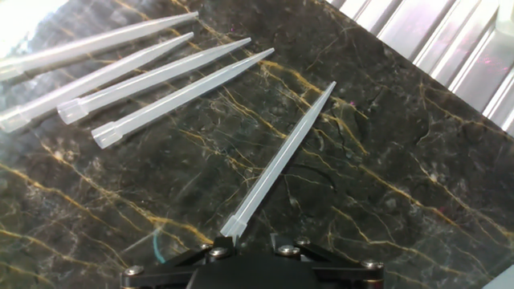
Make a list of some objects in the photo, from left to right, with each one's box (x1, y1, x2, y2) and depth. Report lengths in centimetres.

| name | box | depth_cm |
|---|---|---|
| translucent plastic pipette tip | [0, 12, 198, 81] | 26.2 |
| translucent plastic pipette tip | [0, 32, 194, 132] | 26.0 |
| translucent plastic pipette tip | [57, 38, 251, 124] | 26.5 |
| translucent plastic pipette tip | [92, 48, 274, 149] | 26.8 |
| translucent plastic pipette tip | [221, 82, 336, 239] | 27.9 |
| ribbed silver metal panel | [327, 0, 514, 135] | 31.6 |

